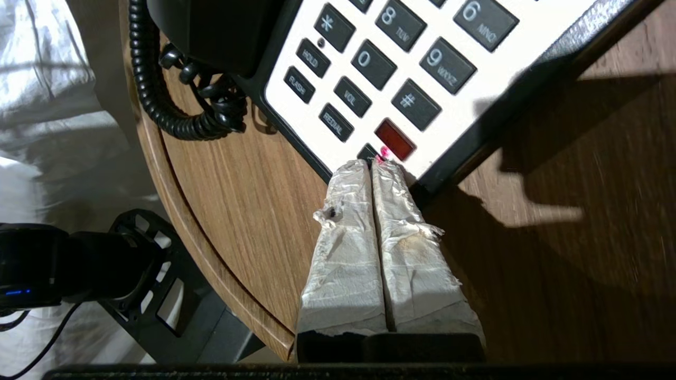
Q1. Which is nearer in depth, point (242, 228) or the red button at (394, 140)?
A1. red button at (394, 140)

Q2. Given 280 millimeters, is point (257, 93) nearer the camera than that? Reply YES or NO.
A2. YES

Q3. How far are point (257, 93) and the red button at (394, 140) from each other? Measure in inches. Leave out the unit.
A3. 2.6

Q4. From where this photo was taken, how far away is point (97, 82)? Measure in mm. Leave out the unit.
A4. 383

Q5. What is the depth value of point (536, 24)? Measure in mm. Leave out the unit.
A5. 82

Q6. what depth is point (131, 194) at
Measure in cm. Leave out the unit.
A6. 50.8

